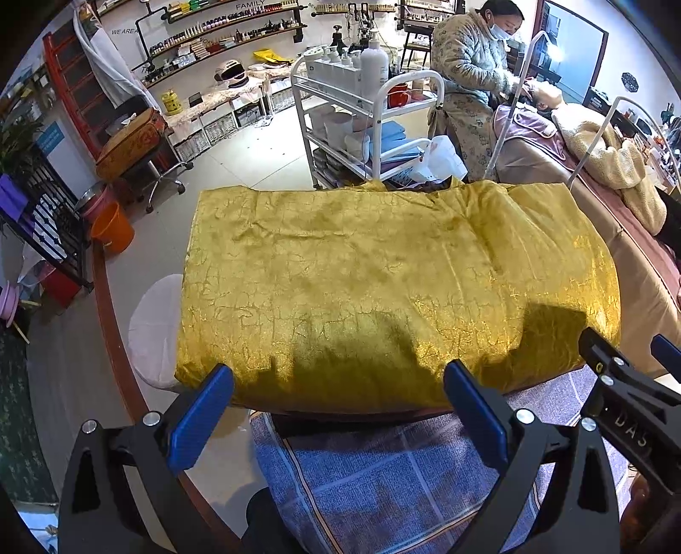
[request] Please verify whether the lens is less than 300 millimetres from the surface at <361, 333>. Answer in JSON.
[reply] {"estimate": true}
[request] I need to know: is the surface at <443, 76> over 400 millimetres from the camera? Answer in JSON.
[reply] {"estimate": true}
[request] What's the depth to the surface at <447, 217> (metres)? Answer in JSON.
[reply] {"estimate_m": 0.273}
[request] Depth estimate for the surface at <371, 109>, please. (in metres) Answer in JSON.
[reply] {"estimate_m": 0.630}
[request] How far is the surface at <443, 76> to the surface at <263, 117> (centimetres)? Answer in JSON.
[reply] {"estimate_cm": 171.7}
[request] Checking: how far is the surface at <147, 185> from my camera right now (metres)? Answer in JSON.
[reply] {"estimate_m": 1.581}
